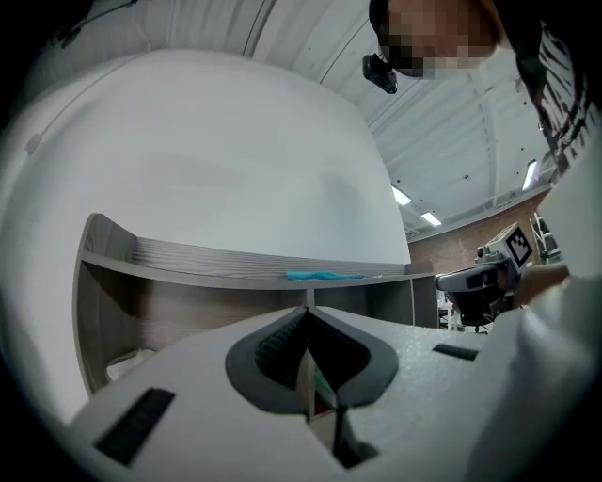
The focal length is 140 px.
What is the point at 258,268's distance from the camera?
10.66 inches

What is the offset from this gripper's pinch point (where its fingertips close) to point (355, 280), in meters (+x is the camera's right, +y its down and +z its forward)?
(0.078, 0.014, 0.113)

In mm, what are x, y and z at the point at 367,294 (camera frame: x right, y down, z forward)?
(199, 171, 404)

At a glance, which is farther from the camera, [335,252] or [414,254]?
[414,254]

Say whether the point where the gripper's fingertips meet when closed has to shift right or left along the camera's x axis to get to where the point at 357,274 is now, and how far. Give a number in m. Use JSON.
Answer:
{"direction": "right", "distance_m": 0.151}

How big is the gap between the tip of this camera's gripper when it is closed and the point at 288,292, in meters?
0.139

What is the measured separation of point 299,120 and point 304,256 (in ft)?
1.911

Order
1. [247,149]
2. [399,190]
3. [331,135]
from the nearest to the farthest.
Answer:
[247,149], [331,135], [399,190]

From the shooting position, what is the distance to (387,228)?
562 mm

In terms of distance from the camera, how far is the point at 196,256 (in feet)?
0.729

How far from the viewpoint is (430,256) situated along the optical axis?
3785 mm

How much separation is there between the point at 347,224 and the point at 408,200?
230.5 centimetres

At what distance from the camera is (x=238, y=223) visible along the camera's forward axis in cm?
28.5

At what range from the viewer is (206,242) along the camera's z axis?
0.245m

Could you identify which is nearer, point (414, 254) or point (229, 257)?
point (229, 257)

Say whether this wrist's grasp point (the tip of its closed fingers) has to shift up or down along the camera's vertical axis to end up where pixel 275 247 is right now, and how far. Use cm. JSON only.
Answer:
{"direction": "up", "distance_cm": 3.6}

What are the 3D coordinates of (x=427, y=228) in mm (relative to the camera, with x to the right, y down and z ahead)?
(4178, -373, 3879)

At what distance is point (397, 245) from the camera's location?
571 mm

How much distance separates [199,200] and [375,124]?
1.921 metres

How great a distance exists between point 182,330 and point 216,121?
55.0cm

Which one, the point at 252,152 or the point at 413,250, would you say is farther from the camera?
the point at 413,250

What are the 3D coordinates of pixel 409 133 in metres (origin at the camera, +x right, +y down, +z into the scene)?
(1.333, -1.335, 1.279)

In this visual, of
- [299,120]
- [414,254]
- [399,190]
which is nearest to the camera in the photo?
[299,120]

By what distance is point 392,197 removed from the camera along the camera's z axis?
0.695 m

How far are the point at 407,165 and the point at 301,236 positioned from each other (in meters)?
2.493

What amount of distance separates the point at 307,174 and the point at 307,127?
286 mm

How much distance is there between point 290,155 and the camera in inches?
16.20
